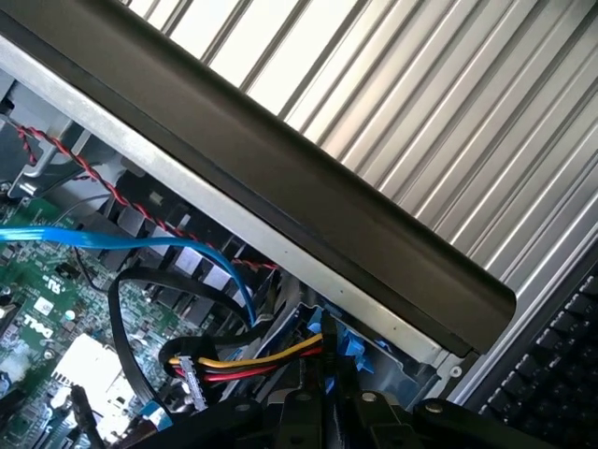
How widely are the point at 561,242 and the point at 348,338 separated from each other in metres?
0.251

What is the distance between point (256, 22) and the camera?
0.990ft

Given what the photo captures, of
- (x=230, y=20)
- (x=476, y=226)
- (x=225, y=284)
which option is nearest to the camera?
(x=225, y=284)

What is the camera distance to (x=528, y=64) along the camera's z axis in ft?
1.017

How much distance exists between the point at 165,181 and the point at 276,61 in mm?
203

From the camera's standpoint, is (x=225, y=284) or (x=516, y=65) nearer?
(x=225, y=284)

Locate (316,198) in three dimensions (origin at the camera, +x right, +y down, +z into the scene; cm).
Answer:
(0.7, -1.2, 14.8)

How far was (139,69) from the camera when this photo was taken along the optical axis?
14.1 centimetres

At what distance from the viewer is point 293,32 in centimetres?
30.3

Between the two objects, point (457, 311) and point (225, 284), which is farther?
point (225, 284)

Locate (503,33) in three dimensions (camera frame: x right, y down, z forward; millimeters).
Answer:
(173, -165, 307)

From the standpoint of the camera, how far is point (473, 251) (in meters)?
0.326

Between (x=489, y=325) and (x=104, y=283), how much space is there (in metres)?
0.282

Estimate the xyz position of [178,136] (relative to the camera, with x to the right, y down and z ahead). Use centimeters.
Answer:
(-4.7, -3.6, 14.3)

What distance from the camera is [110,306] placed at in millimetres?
159

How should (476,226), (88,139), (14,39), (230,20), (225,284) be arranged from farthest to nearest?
(476,226)
(230,20)
(225,284)
(88,139)
(14,39)

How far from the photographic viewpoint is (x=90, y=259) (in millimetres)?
299

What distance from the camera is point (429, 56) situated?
308 mm

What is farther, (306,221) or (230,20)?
(230,20)

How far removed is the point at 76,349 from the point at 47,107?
0.644ft

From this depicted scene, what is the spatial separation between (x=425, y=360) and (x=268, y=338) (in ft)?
0.233

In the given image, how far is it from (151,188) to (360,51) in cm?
20.7

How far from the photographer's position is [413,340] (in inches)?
6.10
